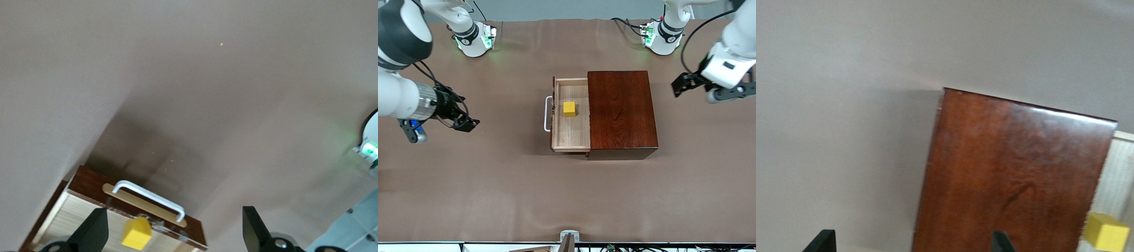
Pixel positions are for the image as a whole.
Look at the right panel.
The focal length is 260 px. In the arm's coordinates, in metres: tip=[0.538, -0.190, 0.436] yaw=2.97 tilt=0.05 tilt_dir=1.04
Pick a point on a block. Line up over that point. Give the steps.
Block: pixel (1107, 233)
Where the gripper would land: (925, 164)
Error right in the image ≈ 0.310 m
Error up in the image ≈ -0.134 m
Image right, in the arm's axes = (cos(yaw), sin(yaw)) = (cos(2.97), sin(2.97)) = (-0.985, 0.171)
Image up, in the arm's axes = (-sin(yaw), cos(yaw)) = (-0.171, -0.985)
Move = error right × image right + error up × image up = 0.310 × (-0.985, 0.171) + (-0.134) × (-0.171, -0.985) = (-0.282, 0.185) m
New position = tip + move = (0.538, -0.190) + (-0.282, 0.185) = (0.256, -0.005) m
Length of the move = √((-0.282)² + 0.185²) = 0.337 m
Lined up before moving (within 0.02 m)? 0.337 ≥ 0.02, so no
